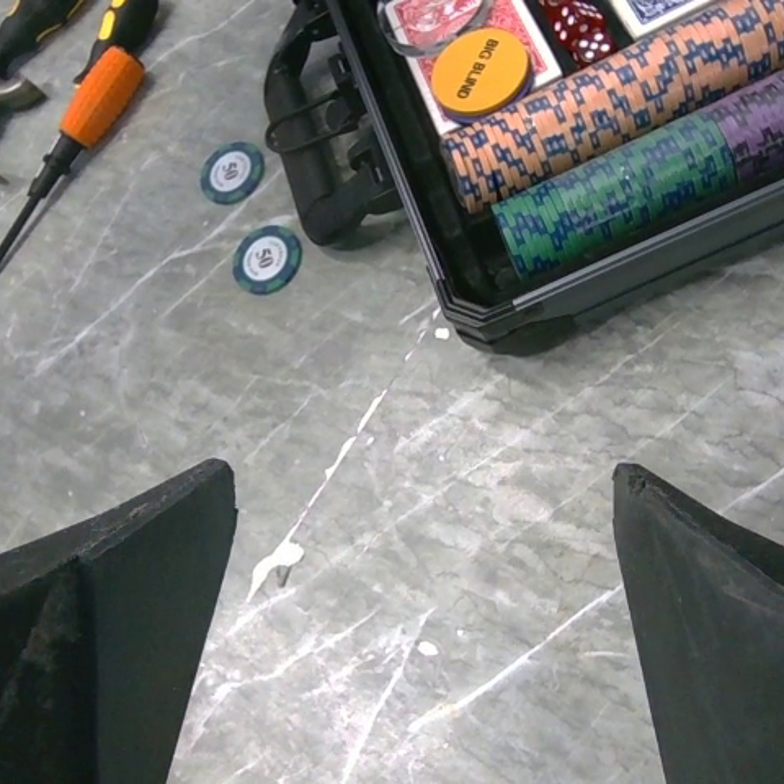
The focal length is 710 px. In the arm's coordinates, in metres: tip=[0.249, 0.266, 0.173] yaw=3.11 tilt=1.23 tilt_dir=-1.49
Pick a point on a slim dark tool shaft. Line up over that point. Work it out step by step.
Slim dark tool shaft: at (33, 203)
Going straight down, the gripper lands at: (552, 559)
Gap right in the picture: about -0.311 m
Gap up in the picture: about 0.221 m
Picture right, in the arm's axes = (cos(yaw), sin(yaw)) = (cos(3.11), sin(3.11)) = (-1.000, 0.032)
Picture up, in the arm's axes = (-sin(yaw), cos(yaw)) = (-0.032, -1.000)
Move = gap right * picture right + gap up * picture up = -0.311 * (-1.000, 0.032) + 0.221 * (-0.032, -1.000) = (0.304, -0.231) m
Target = tip + move = (0.249, 0.266) + (0.304, -0.231) = (0.553, 0.035) m
Length of the move = sqrt(0.304^2 + (-0.231)^2) = 0.382 m
Lined up already (within 0.02 m)? 0.382 >= 0.02, so no
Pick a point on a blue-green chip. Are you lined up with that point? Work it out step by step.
Blue-green chip: at (268, 252)
Going straight down, the gripper lands at: (552, 559)
Gap right in the picture: about -0.144 m
Gap up in the picture: about 0.164 m
Picture right, in the arm's axes = (cos(yaw), sin(yaw)) = (cos(3.11), sin(3.11)) = (-1.000, 0.032)
Picture up, in the arm's axes = (-sin(yaw), cos(yaw)) = (-0.032, -1.000)
Move = gap right * picture right + gap up * picture up = -0.144 * (-1.000, 0.032) + 0.164 * (-0.032, -1.000) = (0.139, -0.169) m
Target = tip + move = (0.249, 0.266) + (0.139, -0.169) = (0.388, 0.097) m
Length of the move = sqrt(0.139^2 + (-0.169)^2) = 0.219 m
Lined up (within 0.02 m)? 0.219 >= 0.02, so no
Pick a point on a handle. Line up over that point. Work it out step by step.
Handle: at (124, 36)
Going straight down, the gripper lands at: (552, 559)
Gap right in the picture: about -0.255 m
Gap up in the picture: about 0.329 m
Picture right, in the arm's axes = (cos(yaw), sin(yaw)) = (cos(3.11), sin(3.11)) = (-1.000, 0.032)
Picture up, in the arm's axes = (-sin(yaw), cos(yaw)) = (-0.032, -1.000)
Move = gap right * picture right + gap up * picture up = -0.255 * (-1.000, 0.032) + 0.329 * (-0.032, -1.000) = (0.244, -0.337) m
Target = tip + move = (0.249, 0.266) + (0.244, -0.337) = (0.493, -0.071) m
Length of the move = sqrt(0.244^2 + (-0.337)^2) = 0.416 m
Lined up already (within 0.02 m)? 0.416 >= 0.02, so no
